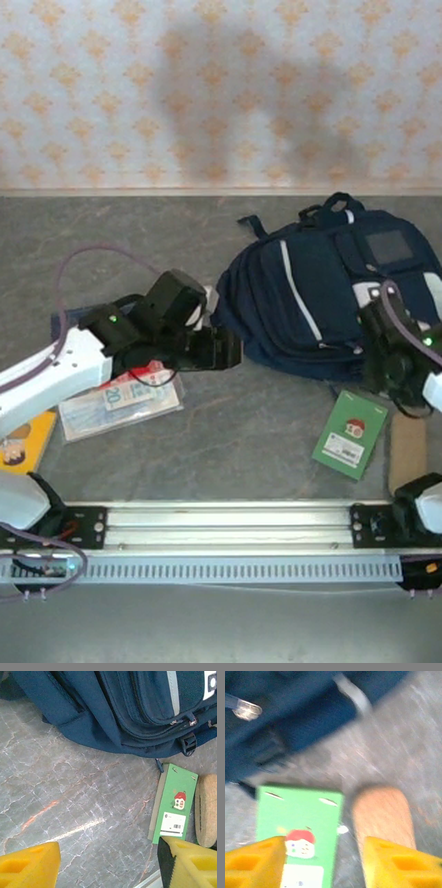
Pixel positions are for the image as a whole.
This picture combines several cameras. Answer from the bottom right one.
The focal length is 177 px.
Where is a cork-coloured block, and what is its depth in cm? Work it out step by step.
Location: (382, 815)
Edge pixels: (354, 828), (411, 814)
Apparent span = sqrt((411 - 354)**2 + (828 - 814)**2) = 59 px
Real span ~ 6.1 cm
Distance from the camera = focal length * real span / apparent span = 177 * 6.1 / 59 = 18.3 cm
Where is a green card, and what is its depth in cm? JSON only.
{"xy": [298, 820], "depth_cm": 19.2}
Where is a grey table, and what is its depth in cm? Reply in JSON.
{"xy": [432, 738], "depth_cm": 20.6}
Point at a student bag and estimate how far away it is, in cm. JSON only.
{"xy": [247, 729], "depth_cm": 15.1}
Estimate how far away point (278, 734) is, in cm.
15.7
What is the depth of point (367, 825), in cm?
17.9
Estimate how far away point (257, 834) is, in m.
0.19
